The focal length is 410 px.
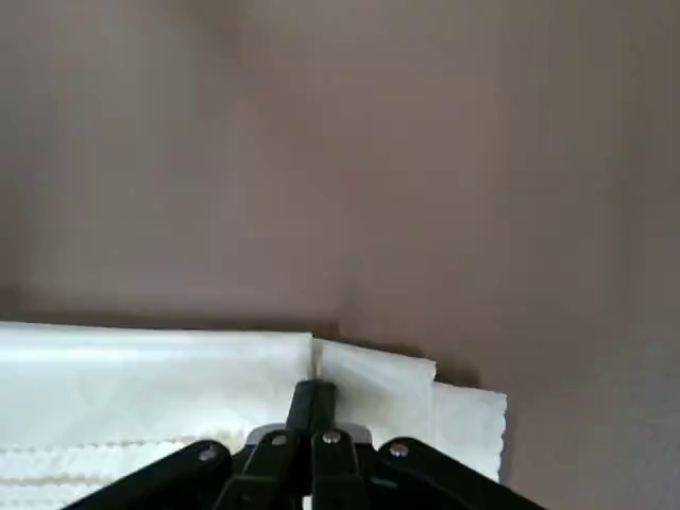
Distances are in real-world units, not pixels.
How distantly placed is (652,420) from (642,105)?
0.113 m

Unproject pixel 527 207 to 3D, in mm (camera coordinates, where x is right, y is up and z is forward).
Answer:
(69, 18, 152)

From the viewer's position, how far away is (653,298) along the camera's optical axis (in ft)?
0.476

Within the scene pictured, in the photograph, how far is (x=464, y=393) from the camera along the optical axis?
14.6 centimetres

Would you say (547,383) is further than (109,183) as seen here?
No

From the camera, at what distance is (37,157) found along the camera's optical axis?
175 millimetres

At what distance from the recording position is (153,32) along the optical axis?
0.568ft

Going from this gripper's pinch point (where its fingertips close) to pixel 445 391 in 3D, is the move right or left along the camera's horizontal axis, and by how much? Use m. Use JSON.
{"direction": "right", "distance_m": 0.046}

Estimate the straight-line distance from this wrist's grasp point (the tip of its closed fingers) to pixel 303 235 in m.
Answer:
0.064

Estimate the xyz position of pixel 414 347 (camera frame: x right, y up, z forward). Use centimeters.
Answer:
(2.7, -3.4, 15.4)

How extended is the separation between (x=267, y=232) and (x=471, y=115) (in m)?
0.091

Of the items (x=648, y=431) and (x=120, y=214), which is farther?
(x=120, y=214)

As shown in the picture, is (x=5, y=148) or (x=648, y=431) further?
(x=5, y=148)

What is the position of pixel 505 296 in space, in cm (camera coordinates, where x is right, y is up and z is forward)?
(6.0, -1.5, 15.1)

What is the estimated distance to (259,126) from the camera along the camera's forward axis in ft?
0.543

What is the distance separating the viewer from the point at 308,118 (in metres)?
0.163

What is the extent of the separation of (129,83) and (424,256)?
14.3 cm

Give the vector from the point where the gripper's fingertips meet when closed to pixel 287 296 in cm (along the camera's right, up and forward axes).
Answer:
(-1.2, 3.9, 0.4)

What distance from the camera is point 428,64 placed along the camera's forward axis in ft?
0.522

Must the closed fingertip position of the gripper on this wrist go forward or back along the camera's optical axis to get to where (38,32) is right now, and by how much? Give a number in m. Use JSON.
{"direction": "forward", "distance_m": 0.023}

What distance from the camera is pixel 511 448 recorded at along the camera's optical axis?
0.485 ft

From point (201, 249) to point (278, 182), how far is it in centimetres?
4.1

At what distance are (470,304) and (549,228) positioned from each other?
40 millimetres

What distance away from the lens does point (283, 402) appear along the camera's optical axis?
15.0 centimetres
